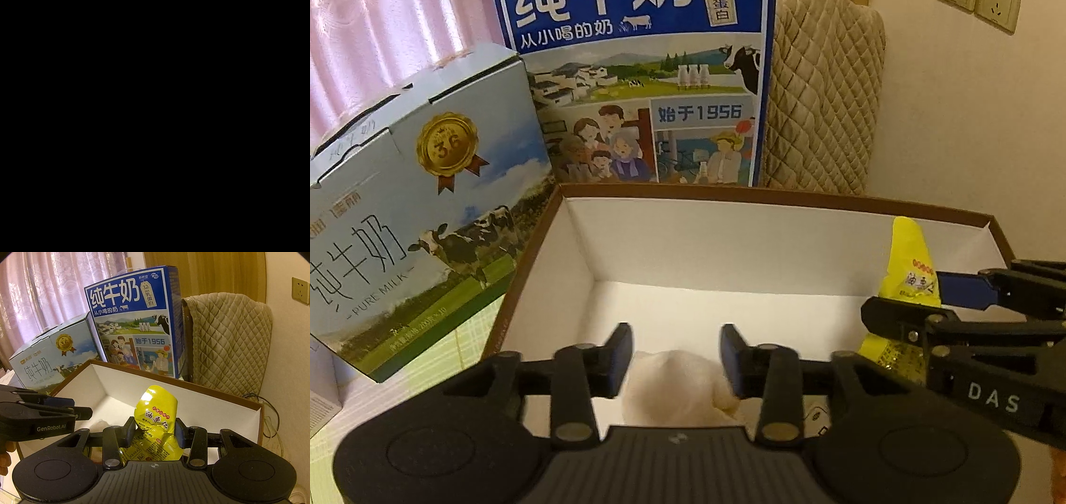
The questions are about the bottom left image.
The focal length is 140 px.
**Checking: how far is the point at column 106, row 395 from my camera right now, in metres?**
Approximately 0.376 m

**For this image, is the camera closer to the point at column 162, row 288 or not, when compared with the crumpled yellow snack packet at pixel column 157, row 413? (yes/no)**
No

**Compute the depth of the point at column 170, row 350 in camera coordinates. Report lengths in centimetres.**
Approximately 33.4 cm

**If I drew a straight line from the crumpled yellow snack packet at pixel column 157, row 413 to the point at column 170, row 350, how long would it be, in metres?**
Approximately 0.229 m

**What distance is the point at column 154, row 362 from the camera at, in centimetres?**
Approximately 37.4 cm

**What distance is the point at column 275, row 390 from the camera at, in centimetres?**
Approximately 52.1 cm

